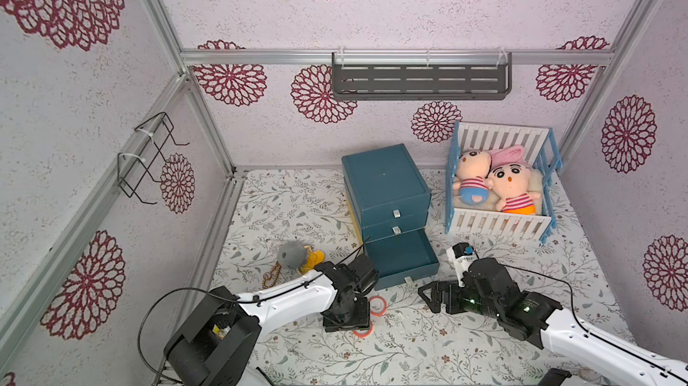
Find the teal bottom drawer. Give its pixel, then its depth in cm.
(410, 249), 102.2 cm
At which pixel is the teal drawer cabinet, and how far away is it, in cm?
(390, 196), 86.9 cm
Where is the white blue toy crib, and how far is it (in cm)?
(540, 147), 110.3 cm
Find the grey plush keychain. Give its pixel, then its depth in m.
(291, 255), 0.929 m
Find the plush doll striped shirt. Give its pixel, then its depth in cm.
(509, 182), 100.7 cm
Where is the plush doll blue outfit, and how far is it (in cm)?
(474, 167), 104.7 cm
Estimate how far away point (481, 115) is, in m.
1.14
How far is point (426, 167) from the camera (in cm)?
125.1
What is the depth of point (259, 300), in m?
0.49
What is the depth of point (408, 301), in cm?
92.8
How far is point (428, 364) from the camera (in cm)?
82.3
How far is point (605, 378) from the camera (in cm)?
50.8
